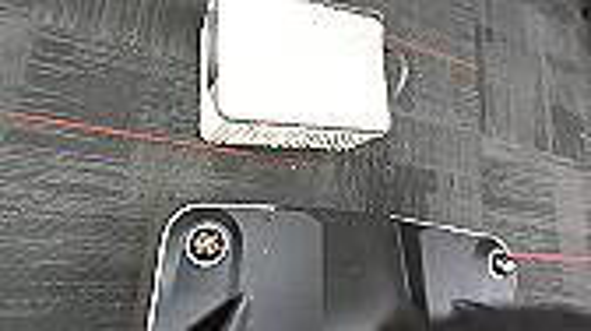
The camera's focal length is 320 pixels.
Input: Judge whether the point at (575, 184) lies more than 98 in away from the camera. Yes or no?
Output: No.
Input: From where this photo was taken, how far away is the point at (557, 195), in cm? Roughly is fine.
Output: Around 115 cm.
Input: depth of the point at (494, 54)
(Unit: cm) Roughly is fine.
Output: Around 115 cm.
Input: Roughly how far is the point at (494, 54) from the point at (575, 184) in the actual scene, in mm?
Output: Around 593 mm.
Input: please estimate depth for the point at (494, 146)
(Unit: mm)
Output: Around 1070 mm.
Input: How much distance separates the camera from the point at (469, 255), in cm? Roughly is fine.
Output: Around 58 cm.
